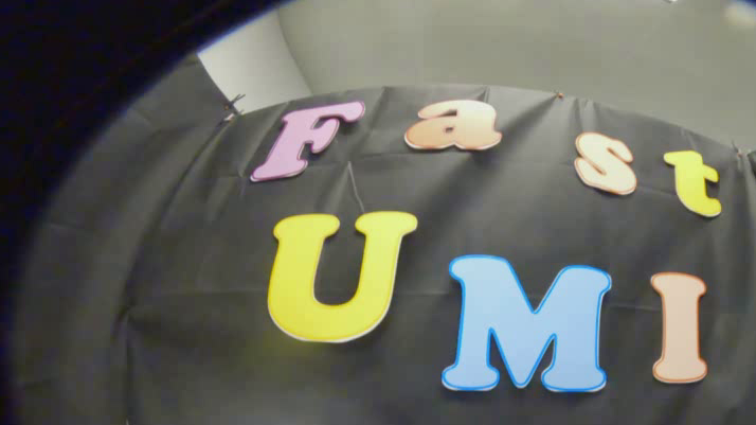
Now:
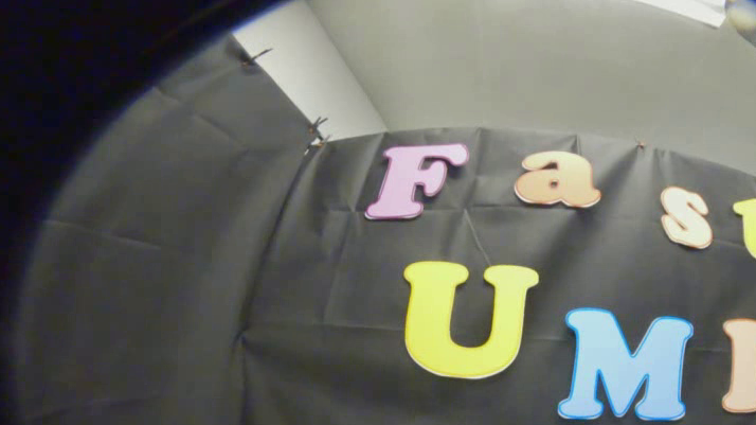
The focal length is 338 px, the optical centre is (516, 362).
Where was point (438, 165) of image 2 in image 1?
[331, 123]
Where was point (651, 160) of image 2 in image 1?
[570, 109]
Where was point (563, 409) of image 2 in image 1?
[449, 378]
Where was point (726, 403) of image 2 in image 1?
[658, 371]
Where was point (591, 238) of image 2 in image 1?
[487, 182]
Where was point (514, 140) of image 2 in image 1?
[417, 95]
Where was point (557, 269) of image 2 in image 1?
[444, 216]
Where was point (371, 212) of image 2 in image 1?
[256, 174]
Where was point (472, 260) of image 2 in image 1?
[347, 210]
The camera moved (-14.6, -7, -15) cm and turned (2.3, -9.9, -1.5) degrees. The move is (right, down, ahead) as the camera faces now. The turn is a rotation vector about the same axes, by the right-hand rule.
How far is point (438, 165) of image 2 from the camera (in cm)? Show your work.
In image 1: (331, 123)
Lens distortion: too large to triangulate
Depth ≈ 87.6 cm
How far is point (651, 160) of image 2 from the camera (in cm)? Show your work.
In image 1: (570, 109)
Lens distortion: too large to triangulate
Depth ≈ 87.9 cm
